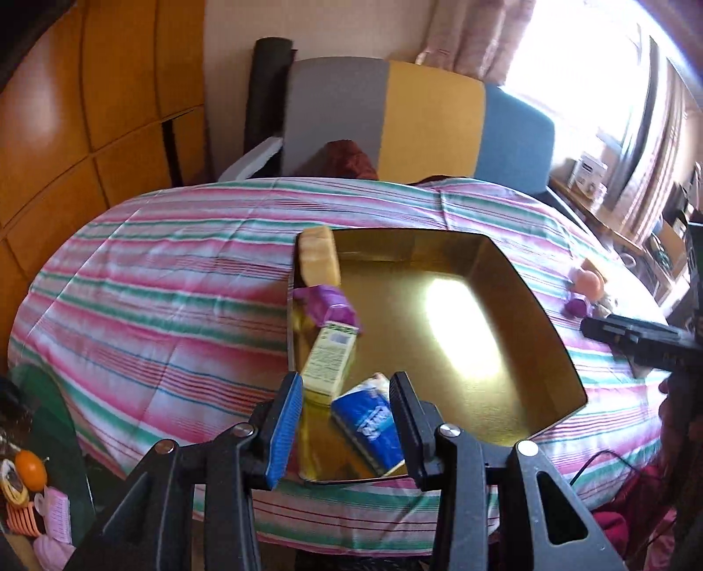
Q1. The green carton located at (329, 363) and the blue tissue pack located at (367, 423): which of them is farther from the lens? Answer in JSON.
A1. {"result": "green carton"}

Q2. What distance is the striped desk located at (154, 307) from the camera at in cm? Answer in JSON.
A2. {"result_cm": 29.1}

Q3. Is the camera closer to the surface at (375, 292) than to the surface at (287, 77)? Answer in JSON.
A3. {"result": true}

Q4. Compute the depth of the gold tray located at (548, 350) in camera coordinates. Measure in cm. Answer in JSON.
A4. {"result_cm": 23.9}

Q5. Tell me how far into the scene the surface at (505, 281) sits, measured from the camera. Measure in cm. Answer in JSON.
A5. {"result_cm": 31.4}

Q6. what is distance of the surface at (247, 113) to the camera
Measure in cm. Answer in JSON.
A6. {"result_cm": 87.9}

